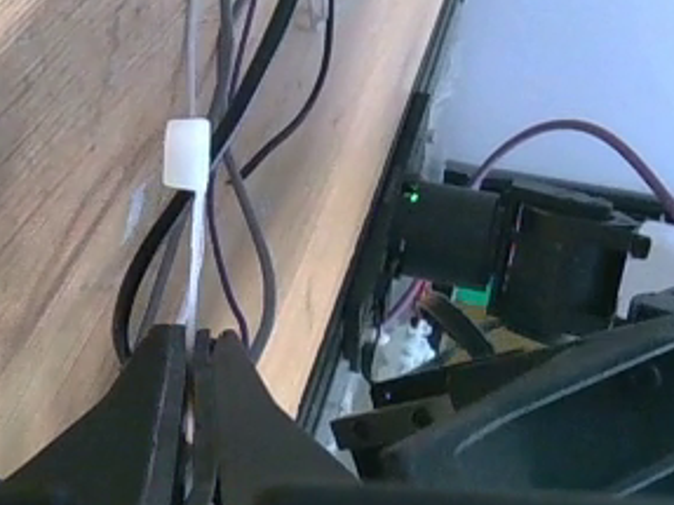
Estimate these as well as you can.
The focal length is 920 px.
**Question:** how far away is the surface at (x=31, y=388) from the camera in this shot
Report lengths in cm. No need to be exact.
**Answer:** ~17 centimetres

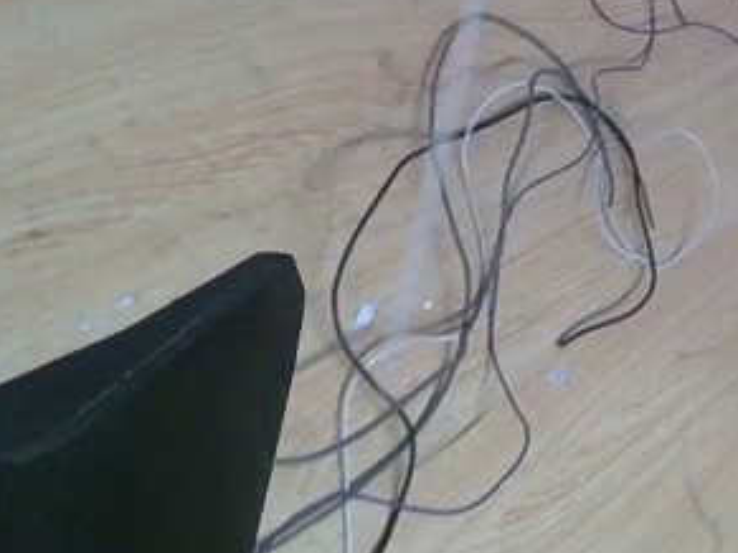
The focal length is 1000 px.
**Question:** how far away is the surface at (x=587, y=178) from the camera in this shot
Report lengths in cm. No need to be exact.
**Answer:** ~56 centimetres

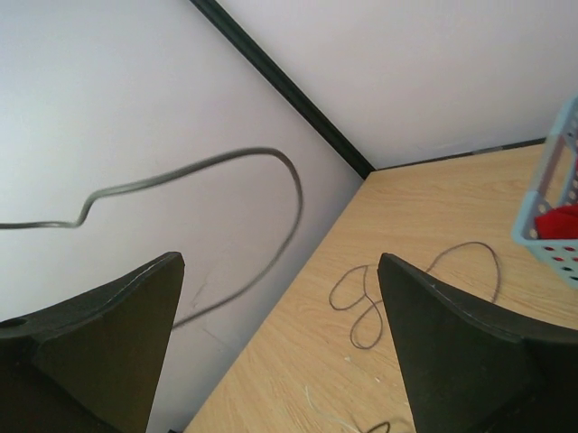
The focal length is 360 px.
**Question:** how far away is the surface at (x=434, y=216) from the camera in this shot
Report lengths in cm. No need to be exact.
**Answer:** ~56 centimetres

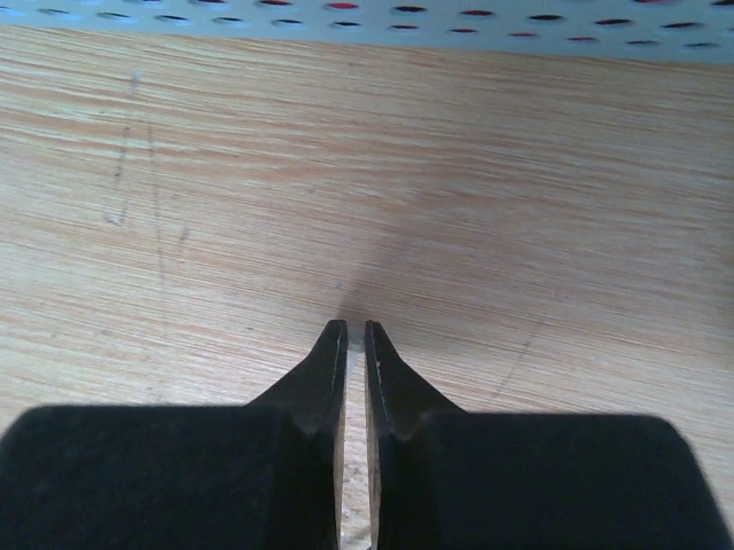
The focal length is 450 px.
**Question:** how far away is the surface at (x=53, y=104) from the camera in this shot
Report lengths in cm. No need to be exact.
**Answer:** ~14 centimetres

